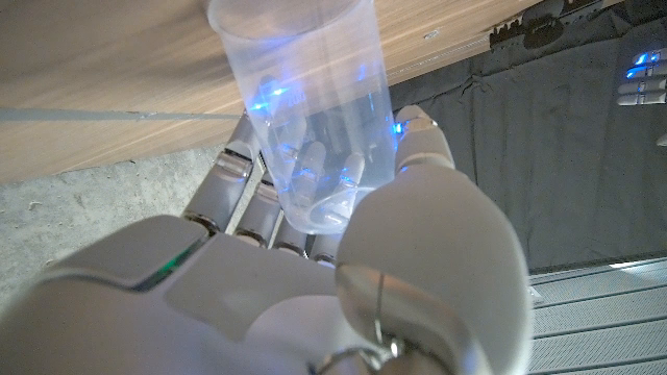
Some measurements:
Could you check which is nearer to the camera, point <446, 42> or point <117, 52>?
A: point <117, 52>
B: point <446, 42>
Answer:
A
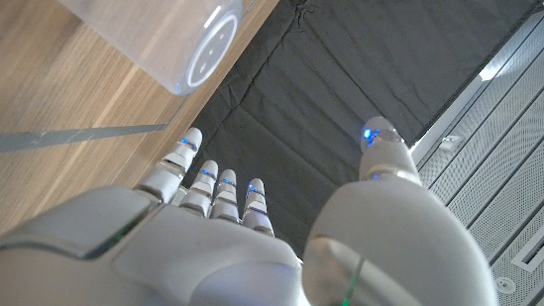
Could you check which is nearer to the camera, the cup at <169, 32> or point <264, 63>?
A: point <264, 63>
B: the cup at <169, 32>
Answer:
B
